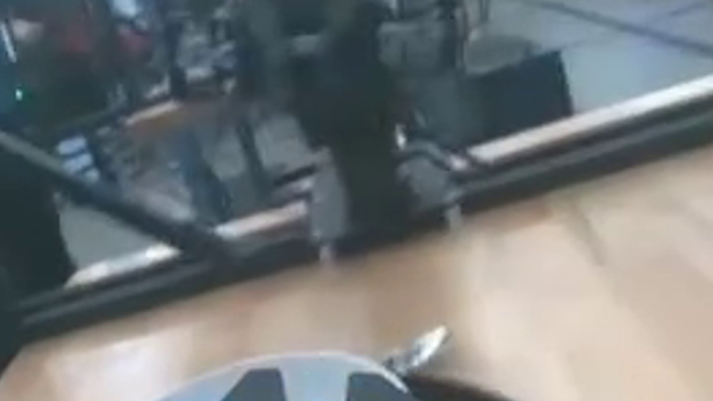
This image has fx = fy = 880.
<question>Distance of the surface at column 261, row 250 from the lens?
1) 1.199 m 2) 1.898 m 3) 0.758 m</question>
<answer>3) 0.758 m</answer>
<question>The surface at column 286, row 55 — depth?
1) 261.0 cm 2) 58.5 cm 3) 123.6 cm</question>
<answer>2) 58.5 cm</answer>
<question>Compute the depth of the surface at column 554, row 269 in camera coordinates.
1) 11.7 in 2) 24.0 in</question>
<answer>2) 24.0 in</answer>
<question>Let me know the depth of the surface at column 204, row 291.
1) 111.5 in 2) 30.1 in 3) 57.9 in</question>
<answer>2) 30.1 in</answer>
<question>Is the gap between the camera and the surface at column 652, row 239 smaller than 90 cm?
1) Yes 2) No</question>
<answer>1) Yes</answer>
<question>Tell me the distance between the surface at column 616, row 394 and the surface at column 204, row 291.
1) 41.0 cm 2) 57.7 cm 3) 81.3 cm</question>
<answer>1) 41.0 cm</answer>
